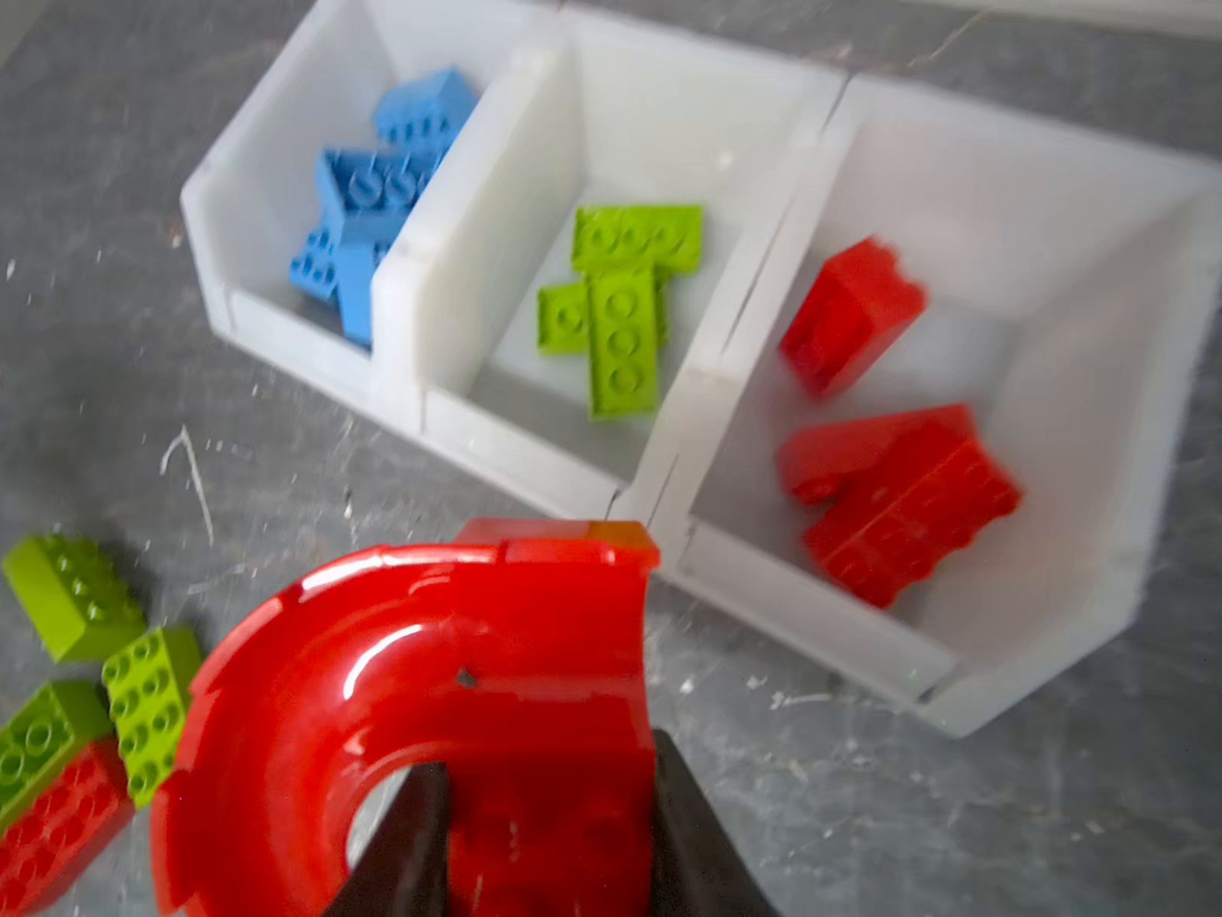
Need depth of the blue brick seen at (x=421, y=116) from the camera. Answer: 26.5 cm
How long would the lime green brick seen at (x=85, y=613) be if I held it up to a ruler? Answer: 6.5 cm
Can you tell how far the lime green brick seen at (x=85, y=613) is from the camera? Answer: 23.9 cm
